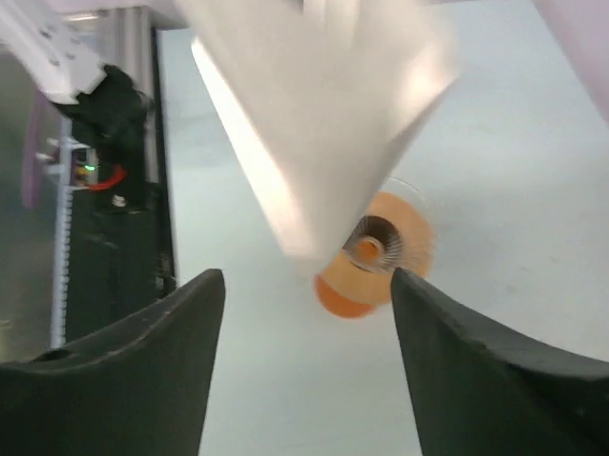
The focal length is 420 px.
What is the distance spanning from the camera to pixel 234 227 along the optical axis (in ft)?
1.890

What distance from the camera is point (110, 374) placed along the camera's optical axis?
6.7 cm

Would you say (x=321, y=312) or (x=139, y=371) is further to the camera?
(x=321, y=312)

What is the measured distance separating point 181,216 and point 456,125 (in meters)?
0.442

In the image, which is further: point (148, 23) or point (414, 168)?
point (148, 23)

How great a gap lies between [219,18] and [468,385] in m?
0.146

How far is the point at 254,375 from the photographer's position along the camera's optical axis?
49.8 cm

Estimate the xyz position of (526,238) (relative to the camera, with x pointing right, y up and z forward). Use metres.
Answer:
(0.313, -0.014, 0.581)

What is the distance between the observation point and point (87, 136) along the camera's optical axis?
1.687 feet

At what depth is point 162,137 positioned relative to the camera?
2.086 ft

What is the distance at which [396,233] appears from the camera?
1.393 ft

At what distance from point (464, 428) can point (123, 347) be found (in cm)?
6.8

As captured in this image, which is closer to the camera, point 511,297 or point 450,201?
point 511,297

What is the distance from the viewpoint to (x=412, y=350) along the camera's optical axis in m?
0.121

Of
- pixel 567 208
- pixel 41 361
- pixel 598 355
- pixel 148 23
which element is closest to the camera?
pixel 41 361

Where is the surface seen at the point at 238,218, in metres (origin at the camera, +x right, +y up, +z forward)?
(-0.091, 0.013, 0.582)

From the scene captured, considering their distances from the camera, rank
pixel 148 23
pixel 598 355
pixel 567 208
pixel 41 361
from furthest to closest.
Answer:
pixel 148 23 > pixel 567 208 > pixel 598 355 > pixel 41 361

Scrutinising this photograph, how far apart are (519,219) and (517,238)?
30 millimetres

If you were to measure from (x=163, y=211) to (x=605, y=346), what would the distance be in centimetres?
60.7

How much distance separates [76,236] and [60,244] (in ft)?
0.074

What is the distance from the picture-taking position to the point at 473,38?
2.437ft

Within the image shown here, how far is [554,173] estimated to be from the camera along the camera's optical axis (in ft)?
2.056

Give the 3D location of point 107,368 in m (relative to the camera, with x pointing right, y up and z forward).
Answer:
(-0.032, -0.023, 0.068)
